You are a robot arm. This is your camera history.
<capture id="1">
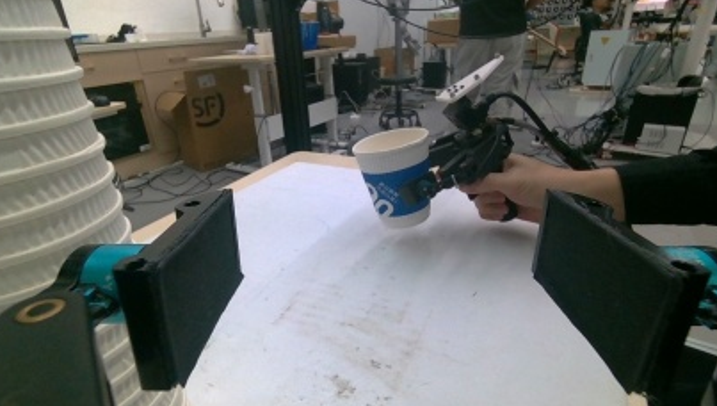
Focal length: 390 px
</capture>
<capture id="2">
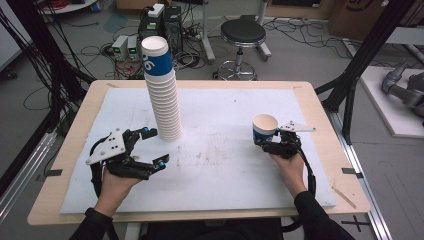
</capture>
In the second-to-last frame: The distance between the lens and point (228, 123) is 267.0 centimetres.
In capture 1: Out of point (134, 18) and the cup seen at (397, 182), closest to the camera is the cup seen at (397, 182).
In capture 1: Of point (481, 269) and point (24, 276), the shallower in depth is point (24, 276).
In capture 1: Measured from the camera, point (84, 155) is 15.3 centimetres away.
